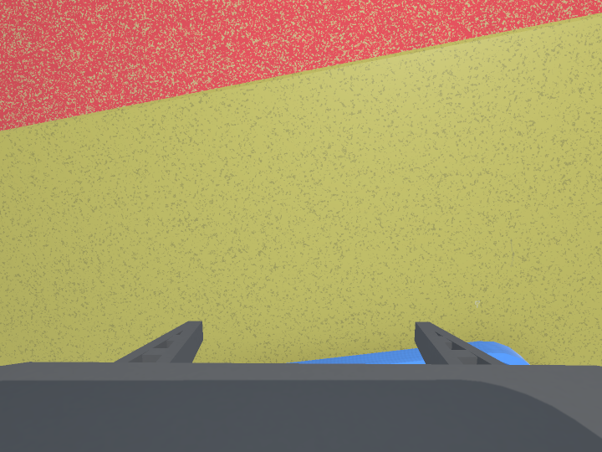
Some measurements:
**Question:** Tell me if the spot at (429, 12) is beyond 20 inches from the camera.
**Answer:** Yes

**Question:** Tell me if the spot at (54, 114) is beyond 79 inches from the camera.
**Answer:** No

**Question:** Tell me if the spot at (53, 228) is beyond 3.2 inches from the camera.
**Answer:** Yes

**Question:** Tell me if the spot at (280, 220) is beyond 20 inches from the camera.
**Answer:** No

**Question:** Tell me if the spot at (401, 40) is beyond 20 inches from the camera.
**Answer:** Yes

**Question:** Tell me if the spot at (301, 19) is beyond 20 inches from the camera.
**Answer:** Yes

